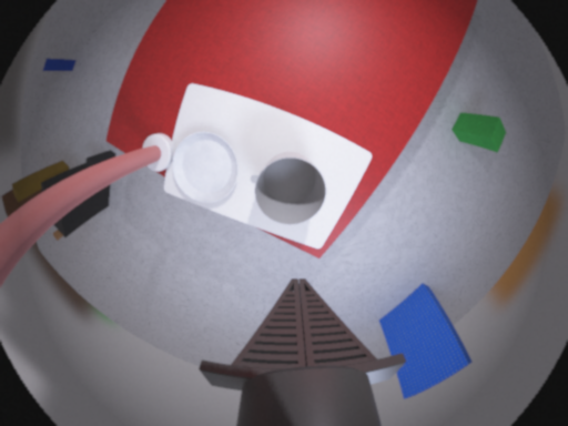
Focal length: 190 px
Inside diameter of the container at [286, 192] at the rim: 12cm
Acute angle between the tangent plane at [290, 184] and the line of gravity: 90 deg
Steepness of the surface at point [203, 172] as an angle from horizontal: 0 deg
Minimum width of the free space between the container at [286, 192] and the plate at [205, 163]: 5cm
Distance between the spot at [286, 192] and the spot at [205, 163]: 19cm
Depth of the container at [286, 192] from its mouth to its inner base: 9cm
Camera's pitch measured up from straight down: 26 deg
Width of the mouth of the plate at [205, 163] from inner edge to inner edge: 16cm
